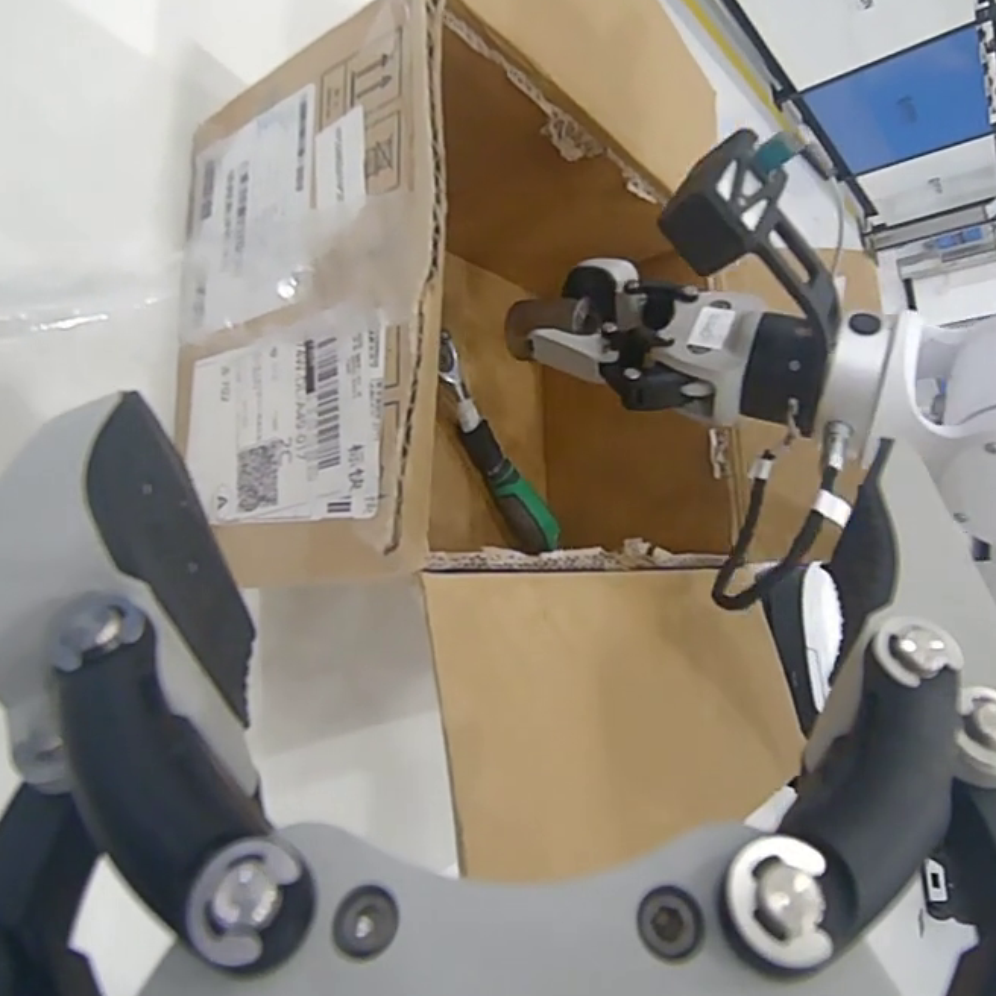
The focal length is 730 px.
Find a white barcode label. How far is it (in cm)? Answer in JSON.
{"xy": [284, 419], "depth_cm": 29.1}
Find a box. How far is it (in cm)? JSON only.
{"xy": [507, 119], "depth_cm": 36.9}
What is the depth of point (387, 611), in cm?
43.1
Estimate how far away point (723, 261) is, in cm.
29.7
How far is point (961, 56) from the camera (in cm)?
350.1
